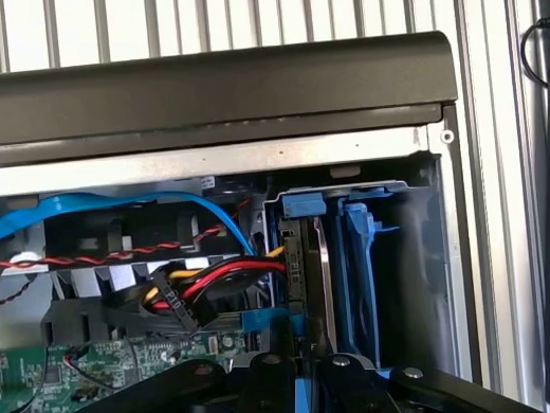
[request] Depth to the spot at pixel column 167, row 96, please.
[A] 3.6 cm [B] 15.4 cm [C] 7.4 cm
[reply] [B] 15.4 cm
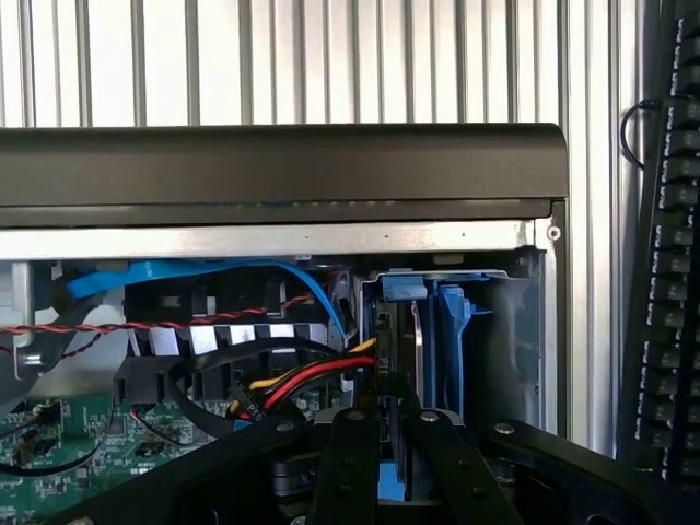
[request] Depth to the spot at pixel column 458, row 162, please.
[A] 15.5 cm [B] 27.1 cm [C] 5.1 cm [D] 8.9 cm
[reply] [A] 15.5 cm
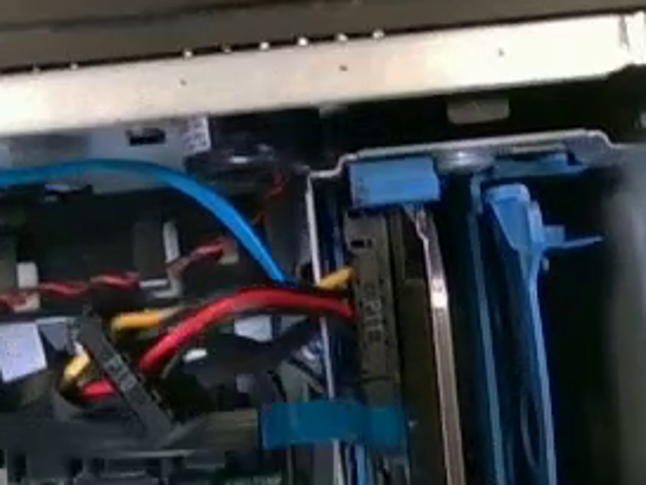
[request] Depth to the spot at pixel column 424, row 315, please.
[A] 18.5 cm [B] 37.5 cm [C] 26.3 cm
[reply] [A] 18.5 cm
